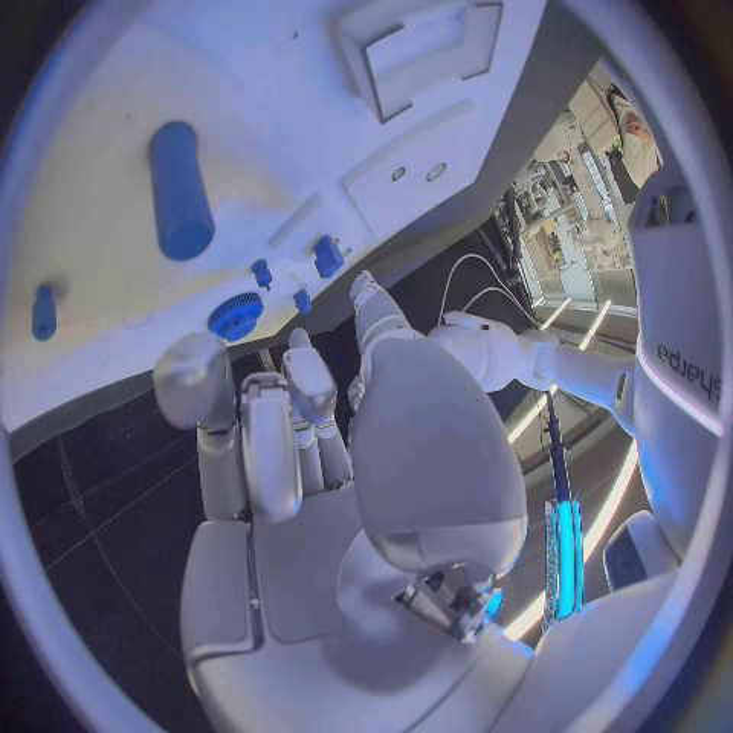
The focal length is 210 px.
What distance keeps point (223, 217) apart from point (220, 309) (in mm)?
91

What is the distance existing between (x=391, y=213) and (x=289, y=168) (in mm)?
133

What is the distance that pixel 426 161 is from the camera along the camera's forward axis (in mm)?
130

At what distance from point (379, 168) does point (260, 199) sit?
8.2cm

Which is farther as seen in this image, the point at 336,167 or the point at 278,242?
the point at 278,242

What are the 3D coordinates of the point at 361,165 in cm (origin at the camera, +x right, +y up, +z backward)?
(0.1, 10.6, -11.2)

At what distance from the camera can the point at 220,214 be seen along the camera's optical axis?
0.082 m

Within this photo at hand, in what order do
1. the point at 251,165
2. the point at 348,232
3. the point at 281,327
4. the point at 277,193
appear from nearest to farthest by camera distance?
the point at 251,165 → the point at 277,193 → the point at 348,232 → the point at 281,327

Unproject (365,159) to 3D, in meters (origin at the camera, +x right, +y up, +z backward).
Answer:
(0.004, 0.108, -0.109)

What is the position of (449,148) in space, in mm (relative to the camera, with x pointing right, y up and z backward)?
(75, 144, -124)

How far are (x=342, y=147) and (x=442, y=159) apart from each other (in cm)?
10.1

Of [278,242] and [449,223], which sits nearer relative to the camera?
[278,242]

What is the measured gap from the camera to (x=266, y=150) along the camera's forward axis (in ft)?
0.223

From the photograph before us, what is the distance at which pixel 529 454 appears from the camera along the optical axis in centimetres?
255.8

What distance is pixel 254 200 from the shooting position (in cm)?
9.0

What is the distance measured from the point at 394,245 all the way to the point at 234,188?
26.2 centimetres

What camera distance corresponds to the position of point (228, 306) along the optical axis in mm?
158

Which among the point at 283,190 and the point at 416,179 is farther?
the point at 416,179

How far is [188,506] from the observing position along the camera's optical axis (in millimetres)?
469

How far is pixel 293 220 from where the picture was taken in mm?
126

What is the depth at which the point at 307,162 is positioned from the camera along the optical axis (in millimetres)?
89

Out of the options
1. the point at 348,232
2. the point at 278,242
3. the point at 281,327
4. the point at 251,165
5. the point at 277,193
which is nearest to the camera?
the point at 251,165

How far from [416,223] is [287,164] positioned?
222mm
